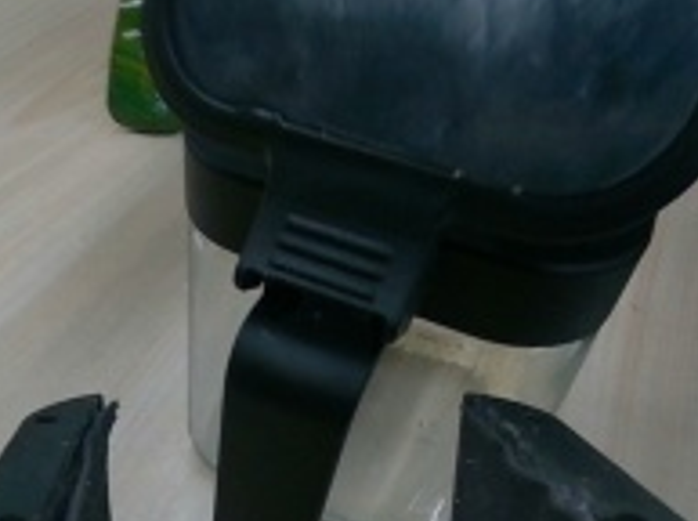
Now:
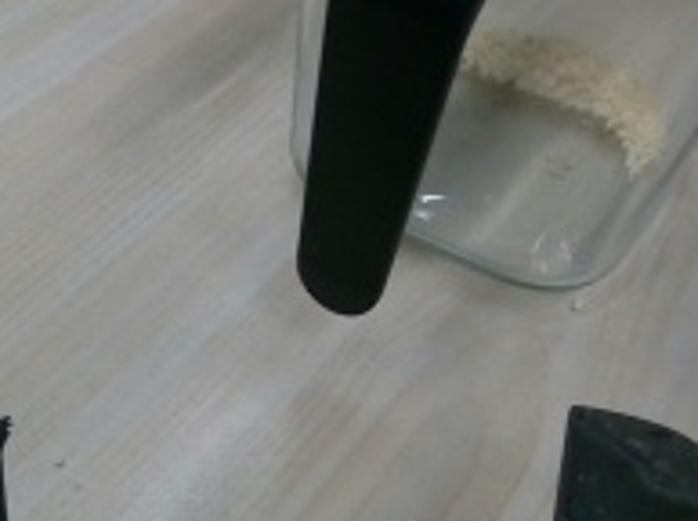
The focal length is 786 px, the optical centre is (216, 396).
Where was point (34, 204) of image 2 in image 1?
out of view
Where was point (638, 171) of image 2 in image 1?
hidden
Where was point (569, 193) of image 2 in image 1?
[441, 449]
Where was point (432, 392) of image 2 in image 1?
out of view
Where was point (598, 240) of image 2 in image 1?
hidden
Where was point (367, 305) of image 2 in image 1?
out of view
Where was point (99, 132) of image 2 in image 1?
out of view
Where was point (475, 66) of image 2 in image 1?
hidden
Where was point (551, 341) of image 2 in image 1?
out of view
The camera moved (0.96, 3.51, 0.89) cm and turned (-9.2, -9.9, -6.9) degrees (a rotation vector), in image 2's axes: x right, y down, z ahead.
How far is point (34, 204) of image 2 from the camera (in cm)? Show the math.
In image 1: out of view, so can't triangulate
Depth by eye: about 17.4 cm
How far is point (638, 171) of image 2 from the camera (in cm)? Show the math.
In image 1: hidden, so can't triangulate
Depth by eye: about 16.8 cm
